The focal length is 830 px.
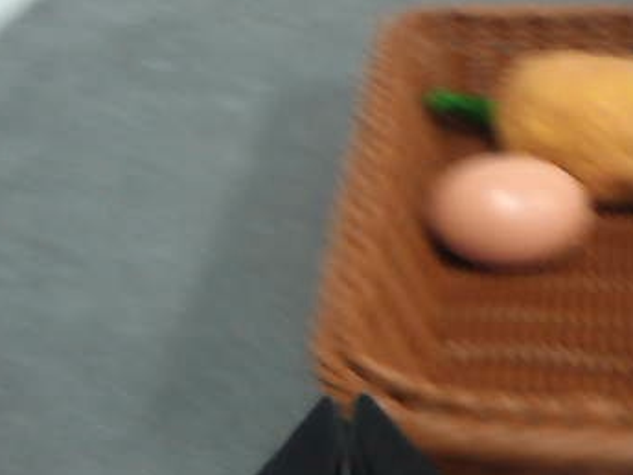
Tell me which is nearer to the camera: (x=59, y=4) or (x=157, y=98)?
(x=157, y=98)

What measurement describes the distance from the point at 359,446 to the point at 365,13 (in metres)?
0.538

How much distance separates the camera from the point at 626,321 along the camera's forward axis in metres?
0.302

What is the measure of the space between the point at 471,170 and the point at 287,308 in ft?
0.295

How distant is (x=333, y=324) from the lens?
8.95 inches

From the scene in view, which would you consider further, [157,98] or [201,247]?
[157,98]

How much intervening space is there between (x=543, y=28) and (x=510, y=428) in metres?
0.282

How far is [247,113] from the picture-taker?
476mm

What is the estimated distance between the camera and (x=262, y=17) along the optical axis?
608 mm

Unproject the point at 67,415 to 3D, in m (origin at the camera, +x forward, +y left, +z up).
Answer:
(0.290, 0.085, -0.060)

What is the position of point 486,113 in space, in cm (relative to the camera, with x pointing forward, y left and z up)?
(40.3, -8.3, 6.1)

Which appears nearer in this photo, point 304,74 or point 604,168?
point 604,168

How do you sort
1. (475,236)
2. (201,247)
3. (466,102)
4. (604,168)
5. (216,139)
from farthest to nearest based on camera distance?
(216,139)
(466,102)
(201,247)
(604,168)
(475,236)

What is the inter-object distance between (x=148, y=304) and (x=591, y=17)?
262 millimetres

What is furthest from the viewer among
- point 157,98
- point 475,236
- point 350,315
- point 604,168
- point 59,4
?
point 59,4

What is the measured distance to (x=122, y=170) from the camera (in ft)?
1.405

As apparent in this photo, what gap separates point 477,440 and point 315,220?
196mm

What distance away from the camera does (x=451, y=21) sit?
1.405 feet

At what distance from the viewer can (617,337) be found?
29.6 cm

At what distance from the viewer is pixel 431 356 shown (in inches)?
11.35

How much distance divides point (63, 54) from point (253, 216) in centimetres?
24.9

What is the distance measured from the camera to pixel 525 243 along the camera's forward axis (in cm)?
30.9

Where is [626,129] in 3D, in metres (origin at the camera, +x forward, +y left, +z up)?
(0.323, -0.122, 0.042)
